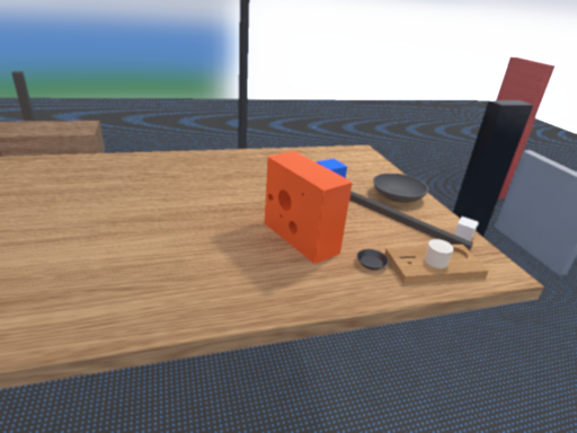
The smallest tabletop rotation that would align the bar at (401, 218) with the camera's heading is 50 deg.
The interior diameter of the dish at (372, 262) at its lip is 51 mm.
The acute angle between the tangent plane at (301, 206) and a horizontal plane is 90 deg.
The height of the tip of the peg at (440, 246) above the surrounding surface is 31 mm.
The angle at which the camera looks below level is 30 deg.
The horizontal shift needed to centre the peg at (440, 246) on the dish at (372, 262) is 107 mm.
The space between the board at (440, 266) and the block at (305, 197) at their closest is 78 mm.
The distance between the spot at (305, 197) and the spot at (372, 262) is 162 mm.
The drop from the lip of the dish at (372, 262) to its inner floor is 9 mm.
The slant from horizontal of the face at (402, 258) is 1 deg.
